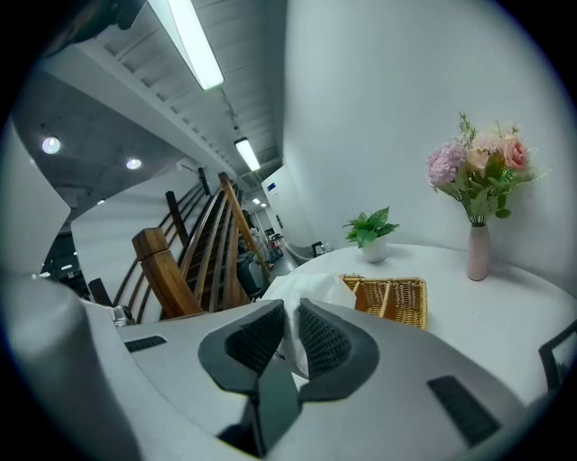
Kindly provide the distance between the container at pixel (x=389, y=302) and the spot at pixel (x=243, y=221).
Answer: It comes to 280.4 cm.
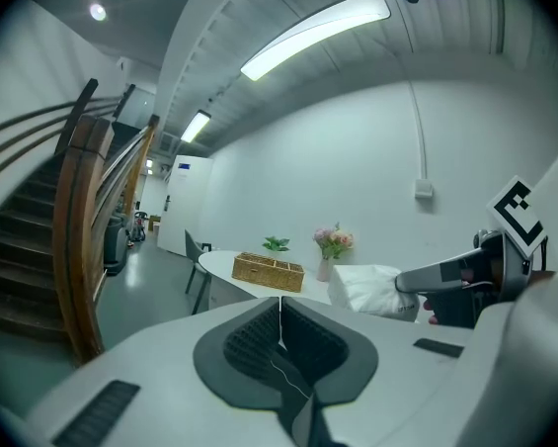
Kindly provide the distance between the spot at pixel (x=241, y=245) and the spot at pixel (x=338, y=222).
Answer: It comes to 109.4 cm.
